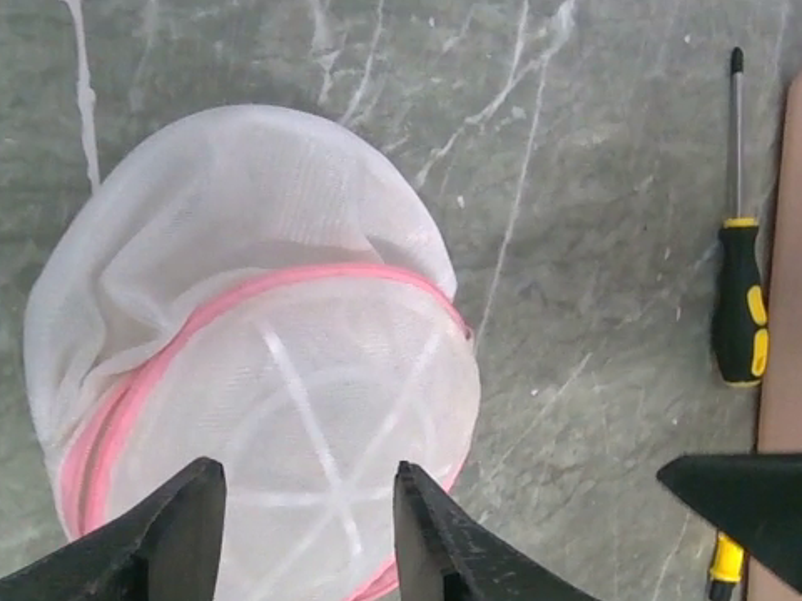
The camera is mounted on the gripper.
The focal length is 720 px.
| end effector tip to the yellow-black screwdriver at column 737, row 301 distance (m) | 0.385 |
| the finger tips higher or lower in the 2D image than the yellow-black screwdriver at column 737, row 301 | lower |
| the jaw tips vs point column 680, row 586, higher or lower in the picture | higher |
